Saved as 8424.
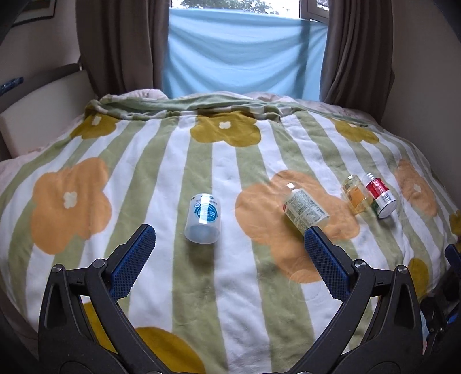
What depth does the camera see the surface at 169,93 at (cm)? 104.5 cm.
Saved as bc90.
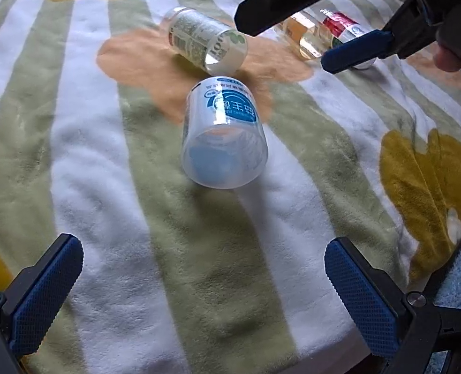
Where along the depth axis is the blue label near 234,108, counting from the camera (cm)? 19.1 cm.
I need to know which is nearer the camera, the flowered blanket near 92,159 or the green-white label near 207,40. The flowered blanket.
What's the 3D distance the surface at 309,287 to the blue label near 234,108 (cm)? 13.7 cm.
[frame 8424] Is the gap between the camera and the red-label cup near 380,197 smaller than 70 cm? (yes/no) Yes.
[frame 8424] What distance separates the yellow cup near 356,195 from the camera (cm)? 33.3 cm.
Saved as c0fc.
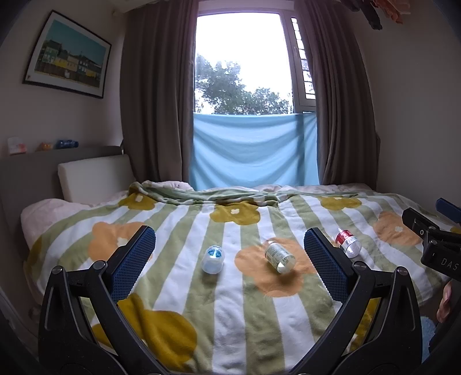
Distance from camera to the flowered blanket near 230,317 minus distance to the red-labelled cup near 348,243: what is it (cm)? -14.1 cm.
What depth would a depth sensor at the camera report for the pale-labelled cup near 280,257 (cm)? 43.1 cm.
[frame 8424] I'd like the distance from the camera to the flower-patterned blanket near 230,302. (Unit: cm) 21.5 cm.
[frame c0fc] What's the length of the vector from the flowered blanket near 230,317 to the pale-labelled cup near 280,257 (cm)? 21.1 cm.
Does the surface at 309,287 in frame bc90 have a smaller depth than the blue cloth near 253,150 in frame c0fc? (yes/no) Yes.
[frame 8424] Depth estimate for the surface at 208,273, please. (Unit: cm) 25.2 cm.
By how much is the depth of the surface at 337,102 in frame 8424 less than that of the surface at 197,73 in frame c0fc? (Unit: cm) 36.3 cm.
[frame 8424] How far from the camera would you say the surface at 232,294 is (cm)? 22.6 cm.
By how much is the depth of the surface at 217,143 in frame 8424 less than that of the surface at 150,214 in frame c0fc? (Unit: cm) 23.1 cm.
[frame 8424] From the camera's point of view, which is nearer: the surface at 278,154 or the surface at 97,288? The surface at 97,288.
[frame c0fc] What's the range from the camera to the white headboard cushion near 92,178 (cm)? 80.0 cm.
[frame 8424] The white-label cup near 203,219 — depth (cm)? 26.9 cm.
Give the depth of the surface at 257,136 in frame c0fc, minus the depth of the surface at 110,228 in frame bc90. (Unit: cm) 121.3 cm.
